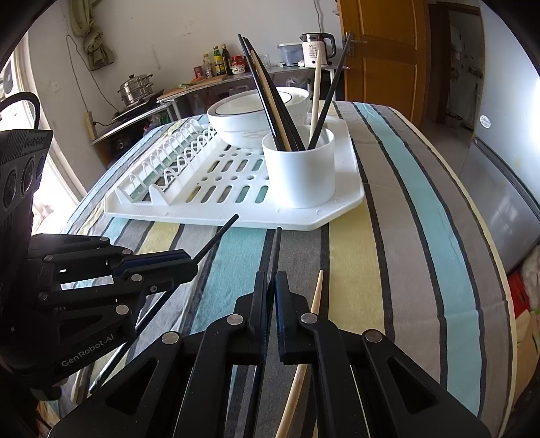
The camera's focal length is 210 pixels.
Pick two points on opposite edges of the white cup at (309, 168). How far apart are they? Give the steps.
Real size ≈ 6.1 cm
Edges: (268, 172), (334, 166)
Size in pixels = √((334 − 268)² + (172 − 166)²) = 66 px
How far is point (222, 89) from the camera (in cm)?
130.0
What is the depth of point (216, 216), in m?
0.208
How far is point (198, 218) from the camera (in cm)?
20.6
